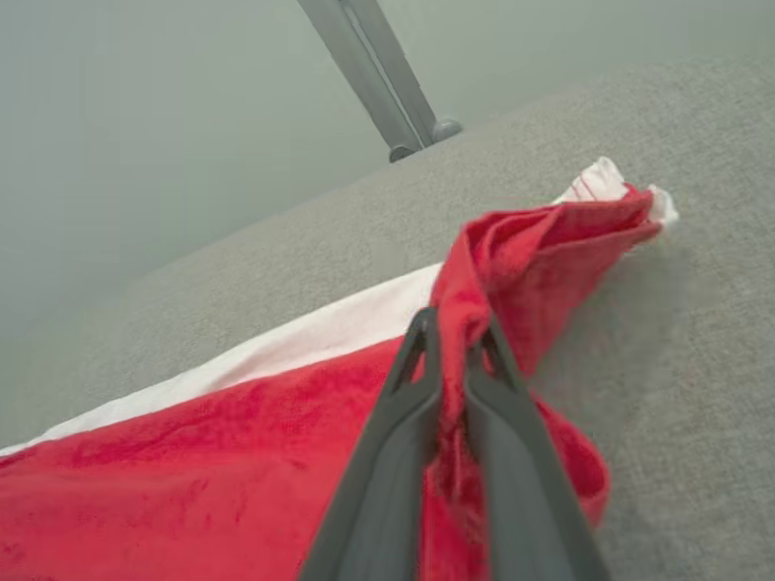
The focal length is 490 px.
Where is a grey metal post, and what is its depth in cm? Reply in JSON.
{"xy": [358, 24], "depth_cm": 54.3}
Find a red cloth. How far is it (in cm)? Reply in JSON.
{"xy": [131, 531], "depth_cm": 17.7}
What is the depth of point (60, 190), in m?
0.675
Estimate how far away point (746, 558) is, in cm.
11.8
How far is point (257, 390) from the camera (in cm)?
19.5
